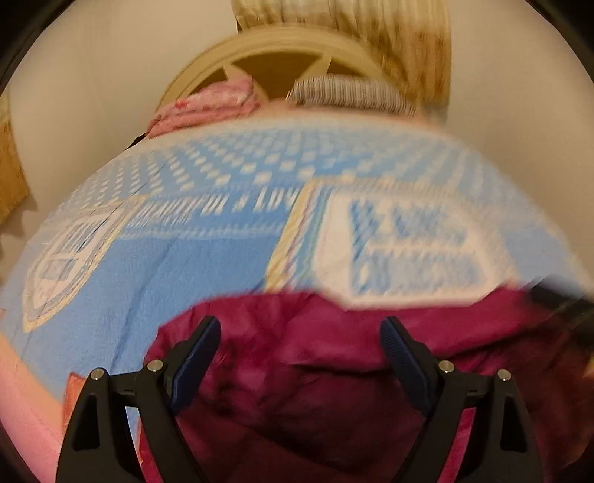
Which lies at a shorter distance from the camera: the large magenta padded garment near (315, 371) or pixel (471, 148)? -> The large magenta padded garment near (315, 371)
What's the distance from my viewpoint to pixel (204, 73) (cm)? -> Roughly 101.5cm
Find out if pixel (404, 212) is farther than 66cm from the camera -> No
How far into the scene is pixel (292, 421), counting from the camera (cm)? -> Roughly 10.6cm
